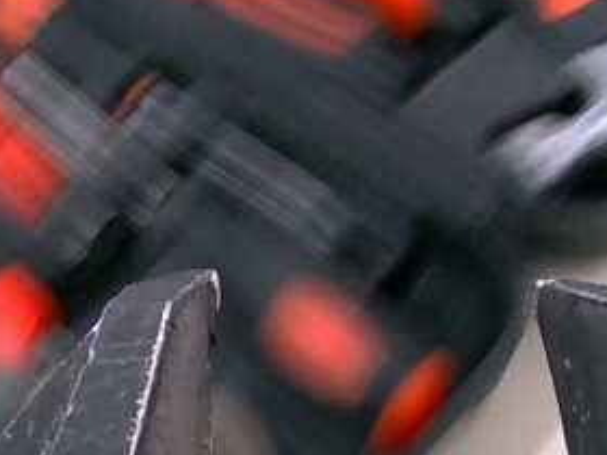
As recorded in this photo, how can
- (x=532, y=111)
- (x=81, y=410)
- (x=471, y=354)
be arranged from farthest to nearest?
1. (x=532, y=111)
2. (x=471, y=354)
3. (x=81, y=410)

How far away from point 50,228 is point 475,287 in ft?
0.35

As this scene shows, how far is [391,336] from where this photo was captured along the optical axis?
194mm

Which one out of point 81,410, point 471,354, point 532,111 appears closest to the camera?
point 81,410

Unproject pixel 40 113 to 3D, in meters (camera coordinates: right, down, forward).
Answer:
(-0.074, -0.032, 0.248)

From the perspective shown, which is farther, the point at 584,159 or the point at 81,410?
the point at 584,159

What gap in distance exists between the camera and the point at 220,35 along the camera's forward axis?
0.25 m

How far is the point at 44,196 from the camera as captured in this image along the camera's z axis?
0.23 m

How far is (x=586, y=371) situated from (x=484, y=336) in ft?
0.35

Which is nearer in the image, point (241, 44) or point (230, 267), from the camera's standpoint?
point (230, 267)

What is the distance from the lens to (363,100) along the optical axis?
0.23m

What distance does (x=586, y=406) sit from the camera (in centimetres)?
9.1

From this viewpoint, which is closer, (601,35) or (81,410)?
(81,410)

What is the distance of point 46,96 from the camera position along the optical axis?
0.25 meters

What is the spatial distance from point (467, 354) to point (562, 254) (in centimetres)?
4.8

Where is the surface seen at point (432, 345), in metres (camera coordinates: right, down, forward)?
(0.029, 0.027, 0.193)

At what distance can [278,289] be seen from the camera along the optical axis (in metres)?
0.20

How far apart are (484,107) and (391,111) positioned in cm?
2.6

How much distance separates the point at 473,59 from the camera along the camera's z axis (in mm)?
245

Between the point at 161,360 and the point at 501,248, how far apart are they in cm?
14.5

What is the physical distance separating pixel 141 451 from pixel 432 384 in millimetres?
128

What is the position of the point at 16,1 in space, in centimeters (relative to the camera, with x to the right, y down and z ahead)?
(-9.1, -7.2, 28.1)

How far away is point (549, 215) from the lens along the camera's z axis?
0.710ft
